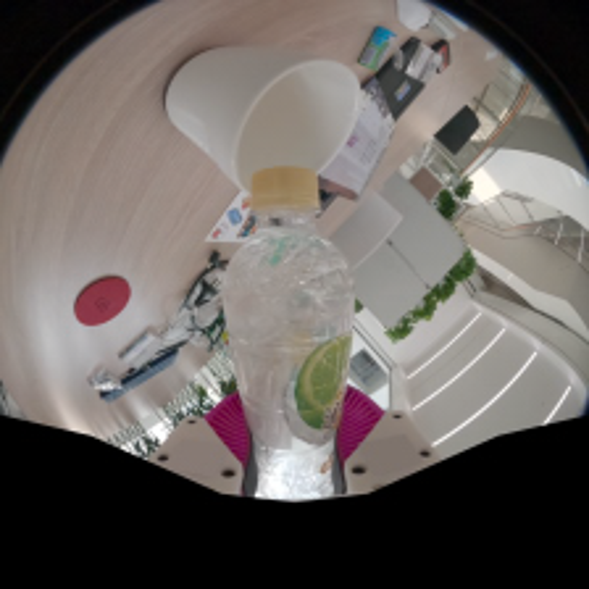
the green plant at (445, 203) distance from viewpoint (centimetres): 242
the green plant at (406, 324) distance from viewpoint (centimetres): 287
